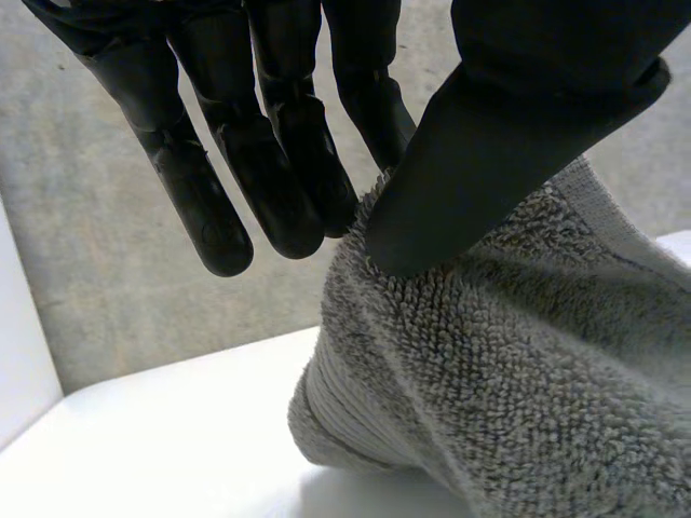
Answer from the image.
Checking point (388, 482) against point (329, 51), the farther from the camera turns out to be point (329, 51).
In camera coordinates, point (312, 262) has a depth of 704 millimetres.
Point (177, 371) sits 624 millimetres from the camera.
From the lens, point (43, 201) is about 618 millimetres away.
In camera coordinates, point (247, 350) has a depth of 659 millimetres.
